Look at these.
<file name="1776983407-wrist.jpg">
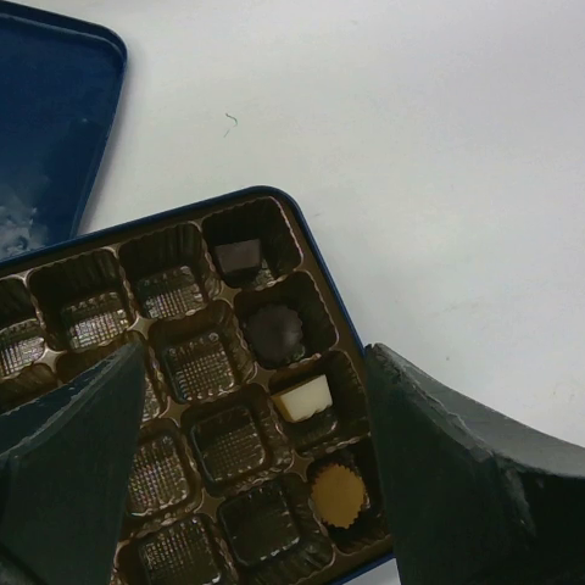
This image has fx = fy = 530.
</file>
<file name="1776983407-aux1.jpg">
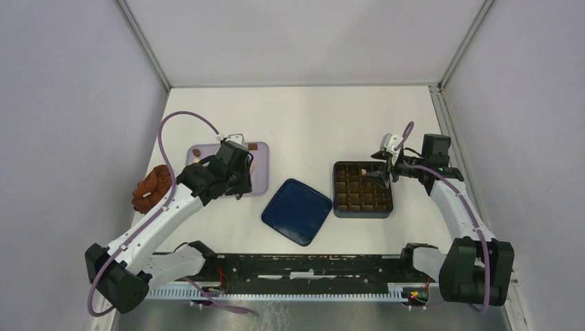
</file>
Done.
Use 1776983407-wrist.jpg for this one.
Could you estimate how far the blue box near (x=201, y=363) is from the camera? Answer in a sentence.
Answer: The depth of the blue box near (x=201, y=363) is 10.7 in.
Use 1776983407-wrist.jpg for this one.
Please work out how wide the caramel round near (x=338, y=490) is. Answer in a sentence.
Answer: The real-world width of the caramel round near (x=338, y=490) is close to 1.0 in.
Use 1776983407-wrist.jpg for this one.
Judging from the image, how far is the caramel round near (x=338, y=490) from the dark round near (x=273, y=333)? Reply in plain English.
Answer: Straight-line distance, the caramel round near (x=338, y=490) to the dark round near (x=273, y=333): 3.3 in.
